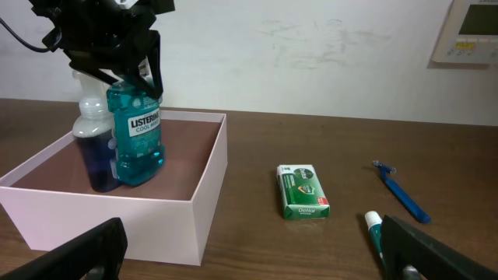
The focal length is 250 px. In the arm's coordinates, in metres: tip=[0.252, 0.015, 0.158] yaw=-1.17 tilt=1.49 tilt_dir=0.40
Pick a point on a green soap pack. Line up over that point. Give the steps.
Green soap pack: at (303, 195)
Going straight down, the gripper lands: below the image
Gap right in the image ≈ 0.075 m
Gap up in the image ≈ 0.183 m
Image right, in the arm's axes = (cos(yaw), sin(yaw)) = (cos(-1.17), sin(-1.17)) = (0.390, -0.921)
Image up, in the arm's axes = (-sin(yaw), cos(yaw)) = (0.921, 0.390)
Move = gap right × image right + gap up × image up = 0.075 × (0.390, -0.921) + 0.183 × (0.921, 0.390) = (0.198, 0.002) m
Target = tip + move = (0.252, 0.015) + (0.198, 0.002) = (0.450, 0.017) m
Length of the move = √(0.198² + 0.002²) = 0.198 m
Lined up before moving (within 0.02 m)? 0.198 ≥ 0.02, so no
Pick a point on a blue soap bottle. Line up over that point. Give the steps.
Blue soap bottle: at (134, 108)
Going straight down, the gripper lands: below the image
Gap right in the image ≈ -0.133 m
Gap up in the image ≈ 0.209 m
Image right, in the arm's axes = (cos(yaw), sin(yaw)) = (cos(-1.17), sin(-1.17)) = (0.390, -0.921)
Image up, in the arm's axes = (-sin(yaw), cos(yaw)) = (0.921, 0.390)
Move = gap right × image right + gap up × image up = -0.133 × (0.390, -0.921) + 0.209 × (0.921, 0.390) = (0.141, 0.204) m
Target = tip + move = (0.252, 0.015) + (0.141, 0.204) = (0.393, 0.219) m
Length of the move = √(0.141² + 0.204²) = 0.248 m
Lined up before moving (within 0.02 m)? 0.248 ≥ 0.02, so no
